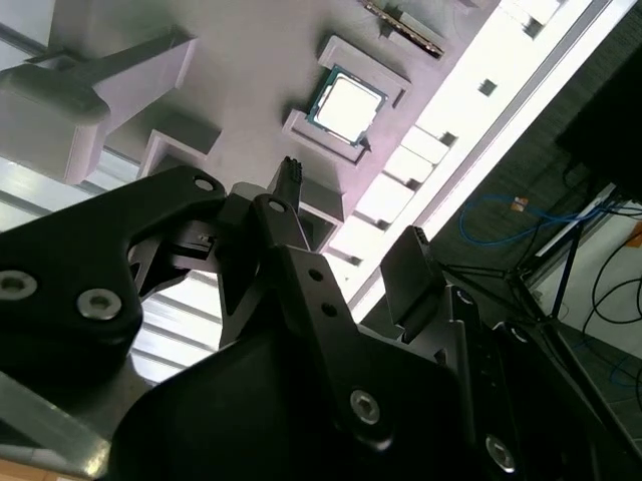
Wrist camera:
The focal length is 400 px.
- viewer distance to the cpu seen at (346, 105): 0.241 meters
- range to the spot at pixel (387, 21): 0.212 meters
- the spot at pixel (148, 159) minus the spot at pixel (86, 271) depth: 0.164 meters
- camera-to-spot at pixel (422, 166) distance: 0.286 meters
- camera range to the spot at pixel (336, 82): 0.233 meters
- camera range to the spot at pixel (406, 374): 0.084 meters
- camera-to-spot at pixel (386, 451) distance: 0.062 meters
